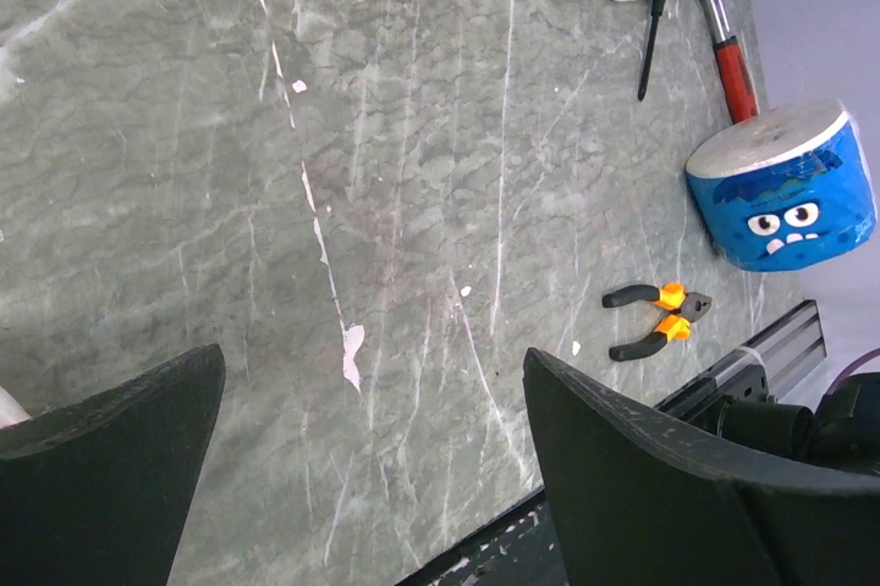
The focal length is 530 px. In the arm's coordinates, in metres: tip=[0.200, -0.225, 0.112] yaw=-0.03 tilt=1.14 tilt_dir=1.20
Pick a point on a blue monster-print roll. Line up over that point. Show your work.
Blue monster-print roll: at (776, 173)
Spot straight below the gripper: (240, 361)
Error right in the picture ≈ 0.376 m
Error up in the picture ≈ 0.147 m
Picture right, in the arm's axes = (cos(yaw), sin(yaw)) = (cos(-0.03), sin(-0.03)) = (1.000, -0.030)
Picture up, in the arm's axes = (-sin(yaw), cos(yaw)) = (0.030, 1.000)
Move = error right · picture right + error up · picture up = 0.376 · (1.000, -0.030) + 0.147 · (0.030, 1.000) = (0.380, 0.136) m
Goal = tip + move = (0.200, -0.225) + (0.380, 0.136) = (0.580, -0.089) m
Distance to move = √(0.380² + 0.136²) = 0.404 m
Lined up to begin with (within 0.02 m)? 0.404 ≥ 0.02, so no
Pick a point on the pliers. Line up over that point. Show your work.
Pliers: at (686, 305)
Spot straight below the gripper: (240, 361)
Error right in the picture ≈ 0.363 m
Error up in the picture ≈ 0.052 m
Picture right, in the arm's axes = (cos(yaw), sin(yaw)) = (cos(-0.03), sin(-0.03)) = (1.000, -0.030)
Picture up, in the arm's axes = (-sin(yaw), cos(yaw)) = (0.030, 1.000)
Move = error right · picture right + error up · picture up = 0.363 · (1.000, -0.030) + 0.052 · (0.030, 1.000) = (0.365, 0.041) m
Goal = tip + move = (0.200, -0.225) + (0.365, 0.041) = (0.565, -0.184) m
Distance to move = √(0.365² + 0.041²) = 0.367 m
Lined up to begin with (within 0.02 m)? 0.367 ≥ 0.02, so no
